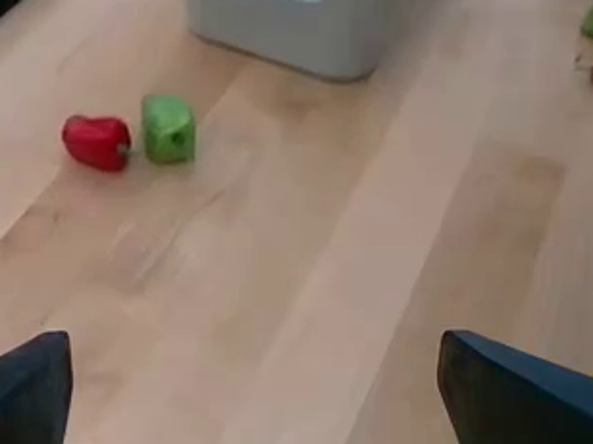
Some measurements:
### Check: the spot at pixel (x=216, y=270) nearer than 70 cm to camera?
Yep

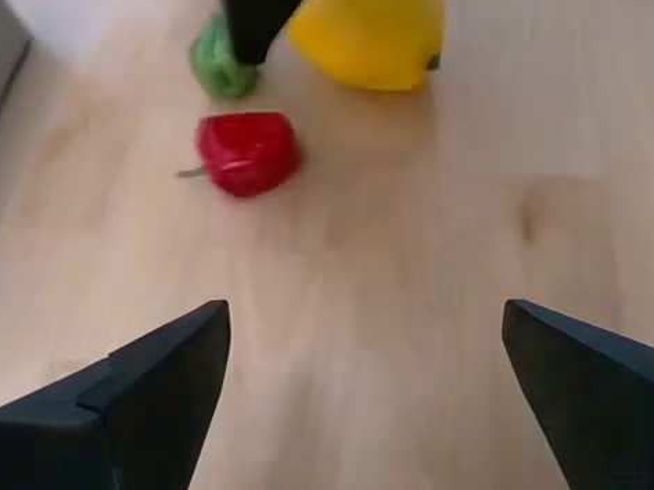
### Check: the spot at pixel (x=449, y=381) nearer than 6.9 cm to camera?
Nope

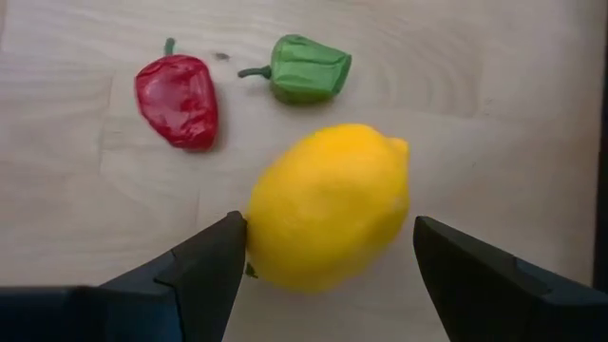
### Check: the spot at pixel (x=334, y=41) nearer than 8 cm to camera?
Nope

